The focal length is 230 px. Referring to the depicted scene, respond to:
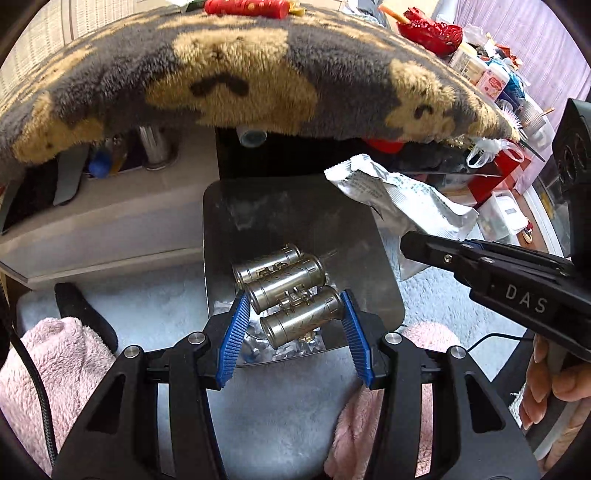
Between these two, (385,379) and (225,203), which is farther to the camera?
(225,203)

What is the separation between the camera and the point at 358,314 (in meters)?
0.10

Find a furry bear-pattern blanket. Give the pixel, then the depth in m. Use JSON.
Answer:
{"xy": [236, 74], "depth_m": 0.114}

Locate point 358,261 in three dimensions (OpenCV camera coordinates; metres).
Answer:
(0.065, 0.025, 0.232)

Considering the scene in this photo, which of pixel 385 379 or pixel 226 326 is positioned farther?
pixel 226 326

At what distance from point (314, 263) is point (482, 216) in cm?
89.2

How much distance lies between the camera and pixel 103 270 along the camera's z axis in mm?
330

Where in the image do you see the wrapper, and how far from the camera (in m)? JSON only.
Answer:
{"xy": [399, 199], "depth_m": 0.135}

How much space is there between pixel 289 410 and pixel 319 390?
70 mm

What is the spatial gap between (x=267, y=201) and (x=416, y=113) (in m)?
0.19

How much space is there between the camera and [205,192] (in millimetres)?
229

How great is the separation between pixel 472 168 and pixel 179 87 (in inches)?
25.24

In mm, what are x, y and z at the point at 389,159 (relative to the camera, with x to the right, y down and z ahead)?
(161, -136, 354)

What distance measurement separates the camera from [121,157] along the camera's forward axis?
0.22 meters

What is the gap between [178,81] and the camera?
102 mm

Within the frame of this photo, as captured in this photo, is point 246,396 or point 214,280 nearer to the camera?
point 214,280

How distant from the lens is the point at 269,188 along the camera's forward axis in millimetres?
248

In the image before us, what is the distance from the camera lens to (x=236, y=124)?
0.16 m

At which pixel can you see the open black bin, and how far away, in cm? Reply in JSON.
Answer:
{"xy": [295, 214], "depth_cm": 24.3}

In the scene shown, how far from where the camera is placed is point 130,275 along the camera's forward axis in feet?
1.21
